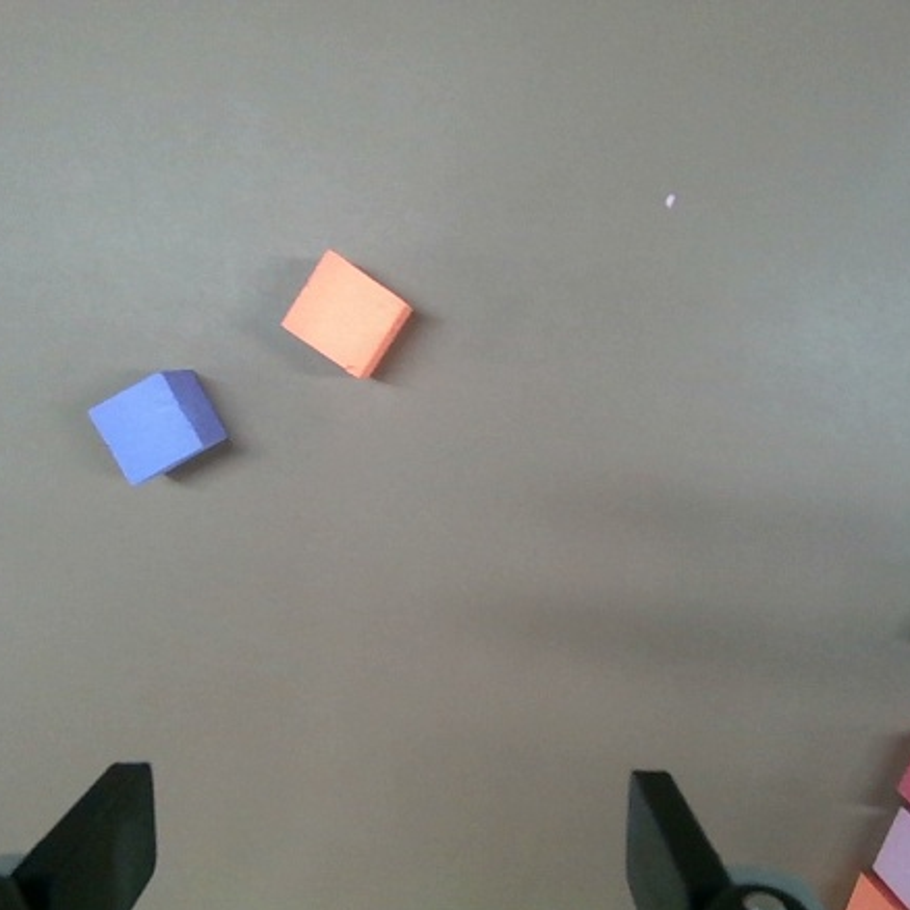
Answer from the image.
The sky-blue block @ column 161, row 420 sits on which side of the fingers, left or right?
Answer: The side of the gripper that the sky-blue block @ column 161, row 420 is on is the left.
The sky-blue block @ column 161, row 420: does the gripper go up or down in its camera picture to point straight at it?
Answer: In the gripper's camera frame, the direction toward the sky-blue block @ column 161, row 420 is up.
What's the along-axis gap between the gripper tips and the sky-blue block @ column 161, row 420?
Answer: Along the tool axis, the sky-blue block @ column 161, row 420 sits beyond the tool tip by 39.7 cm.
